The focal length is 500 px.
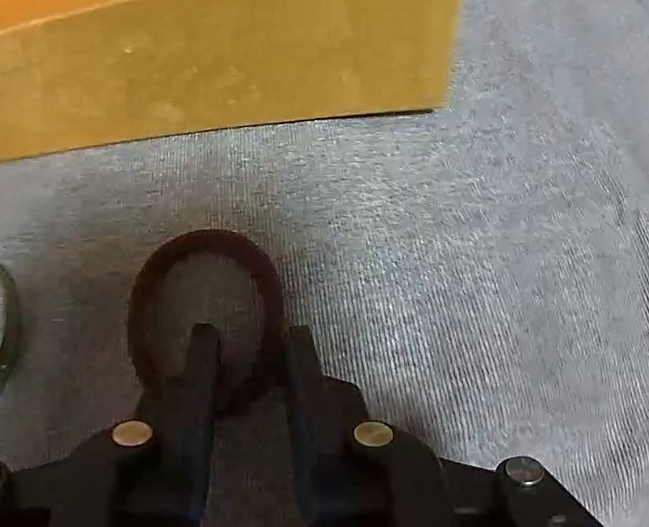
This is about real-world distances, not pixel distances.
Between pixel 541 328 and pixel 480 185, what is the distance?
0.052m

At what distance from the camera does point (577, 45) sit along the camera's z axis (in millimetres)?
193

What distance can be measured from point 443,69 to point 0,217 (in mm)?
171

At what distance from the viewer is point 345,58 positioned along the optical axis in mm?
148

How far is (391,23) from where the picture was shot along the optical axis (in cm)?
13.7

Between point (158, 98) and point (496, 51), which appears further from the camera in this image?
point (496, 51)

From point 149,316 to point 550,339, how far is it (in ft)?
0.388

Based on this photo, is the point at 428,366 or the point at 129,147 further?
the point at 129,147

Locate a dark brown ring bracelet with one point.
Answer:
[208, 286]

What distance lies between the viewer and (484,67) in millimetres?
188

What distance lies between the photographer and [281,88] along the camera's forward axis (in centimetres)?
15.7

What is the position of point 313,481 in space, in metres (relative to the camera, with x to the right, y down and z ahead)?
(-0.001, 0.036, 0.078)

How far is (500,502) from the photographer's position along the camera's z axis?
7.3 centimetres

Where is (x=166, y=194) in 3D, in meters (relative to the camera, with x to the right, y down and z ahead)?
(-0.054, -0.023, 0.162)

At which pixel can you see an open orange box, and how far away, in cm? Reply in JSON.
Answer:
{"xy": [107, 67], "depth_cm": 14.0}

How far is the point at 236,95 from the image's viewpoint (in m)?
0.158

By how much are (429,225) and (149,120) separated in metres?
0.103

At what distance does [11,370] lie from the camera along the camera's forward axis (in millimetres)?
131

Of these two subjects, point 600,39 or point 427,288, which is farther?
point 600,39
